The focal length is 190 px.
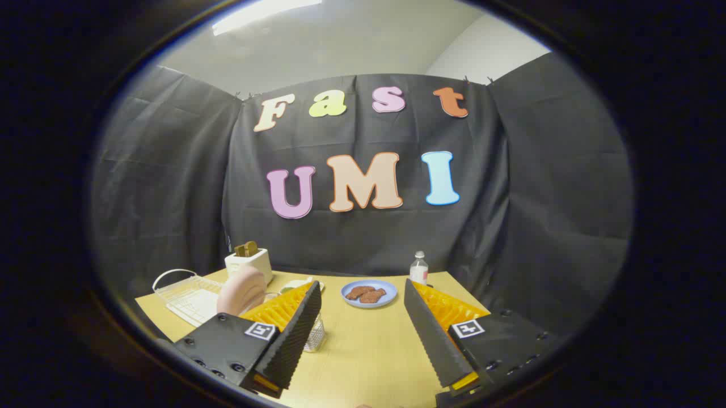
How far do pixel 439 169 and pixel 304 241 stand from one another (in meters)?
0.78

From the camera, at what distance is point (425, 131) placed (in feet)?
2.76

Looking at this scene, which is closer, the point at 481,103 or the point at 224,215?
the point at 481,103

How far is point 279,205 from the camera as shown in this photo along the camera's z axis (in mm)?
902

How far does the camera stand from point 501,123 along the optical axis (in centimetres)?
71.0

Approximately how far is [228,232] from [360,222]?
825 mm

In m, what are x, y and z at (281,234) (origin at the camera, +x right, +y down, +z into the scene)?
(-0.459, 0.140, 0.901)

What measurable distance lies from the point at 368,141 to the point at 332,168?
240 mm

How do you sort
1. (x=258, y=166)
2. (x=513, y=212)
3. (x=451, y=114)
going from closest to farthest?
(x=513, y=212), (x=451, y=114), (x=258, y=166)

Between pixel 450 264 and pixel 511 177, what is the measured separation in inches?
23.24

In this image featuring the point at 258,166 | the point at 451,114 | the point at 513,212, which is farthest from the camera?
the point at 258,166

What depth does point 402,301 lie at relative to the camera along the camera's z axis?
0.56m

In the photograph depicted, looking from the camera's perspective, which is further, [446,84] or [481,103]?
[446,84]

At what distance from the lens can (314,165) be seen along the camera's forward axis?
890 mm

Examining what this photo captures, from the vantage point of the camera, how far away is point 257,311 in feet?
0.28

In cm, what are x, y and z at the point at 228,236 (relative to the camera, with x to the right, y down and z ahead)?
(-86.1, 17.4, 89.6)

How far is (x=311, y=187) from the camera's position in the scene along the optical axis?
2.918 feet

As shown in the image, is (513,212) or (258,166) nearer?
(513,212)

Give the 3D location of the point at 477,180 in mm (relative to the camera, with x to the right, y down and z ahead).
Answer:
(514, -167, 762)

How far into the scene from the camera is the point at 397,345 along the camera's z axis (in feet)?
1.06

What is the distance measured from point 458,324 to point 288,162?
3.362ft

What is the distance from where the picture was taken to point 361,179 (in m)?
0.87

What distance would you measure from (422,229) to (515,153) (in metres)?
0.67
